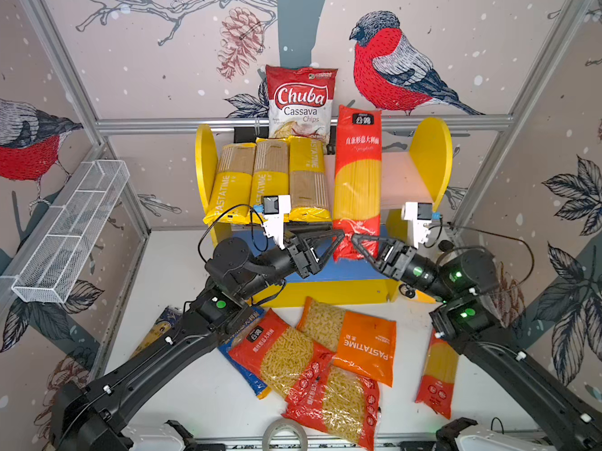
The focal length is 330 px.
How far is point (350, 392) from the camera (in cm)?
82.0
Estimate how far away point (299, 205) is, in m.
0.682
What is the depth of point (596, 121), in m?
0.686
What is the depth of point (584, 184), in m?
0.724
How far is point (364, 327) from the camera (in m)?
0.932
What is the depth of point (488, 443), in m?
0.579
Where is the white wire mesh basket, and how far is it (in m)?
(95, 195), 0.901 m
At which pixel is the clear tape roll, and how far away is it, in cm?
(291, 422), 76.4 cm
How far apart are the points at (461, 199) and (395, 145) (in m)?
0.362
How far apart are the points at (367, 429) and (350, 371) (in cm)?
14.4
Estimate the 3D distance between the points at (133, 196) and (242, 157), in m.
0.567
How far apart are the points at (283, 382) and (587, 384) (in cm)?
69.2
